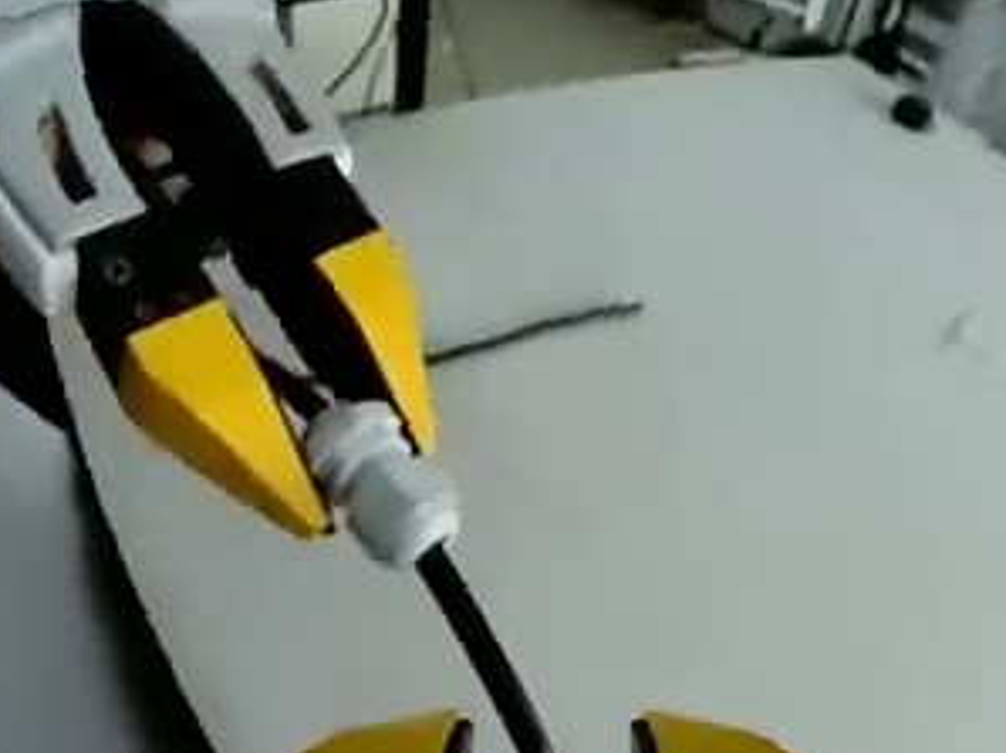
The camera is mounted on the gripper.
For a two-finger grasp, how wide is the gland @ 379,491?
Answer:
0.7 inches
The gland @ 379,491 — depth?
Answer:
5.0 inches
